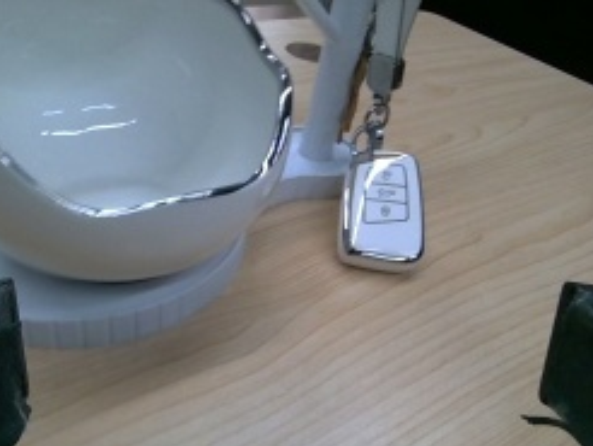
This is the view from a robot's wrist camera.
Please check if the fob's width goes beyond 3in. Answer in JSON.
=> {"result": false}
